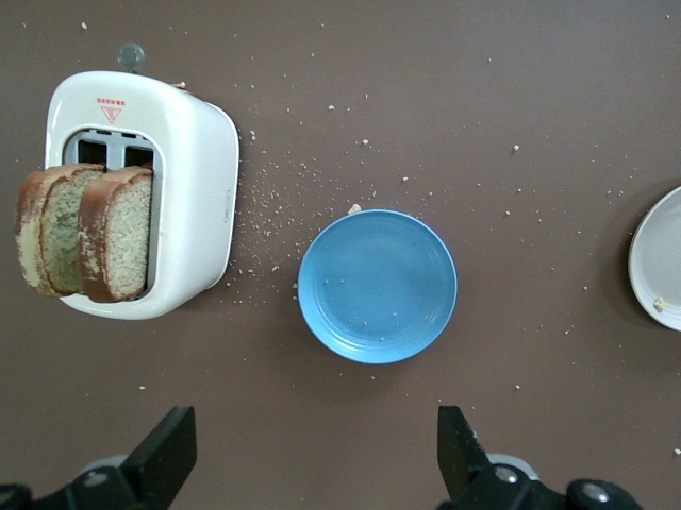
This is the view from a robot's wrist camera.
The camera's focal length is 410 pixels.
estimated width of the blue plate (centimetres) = 20
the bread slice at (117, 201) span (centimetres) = 10
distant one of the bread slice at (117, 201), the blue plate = blue plate
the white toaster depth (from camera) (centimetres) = 35
